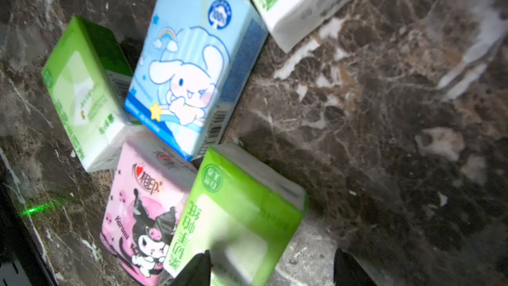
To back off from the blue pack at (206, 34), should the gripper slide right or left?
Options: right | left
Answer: right
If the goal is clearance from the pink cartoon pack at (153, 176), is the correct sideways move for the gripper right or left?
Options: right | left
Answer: right
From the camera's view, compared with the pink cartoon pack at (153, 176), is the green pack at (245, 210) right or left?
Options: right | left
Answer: right
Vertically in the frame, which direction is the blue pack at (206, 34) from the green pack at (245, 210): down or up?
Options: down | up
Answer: up
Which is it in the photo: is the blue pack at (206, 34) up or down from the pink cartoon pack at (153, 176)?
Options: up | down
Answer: up
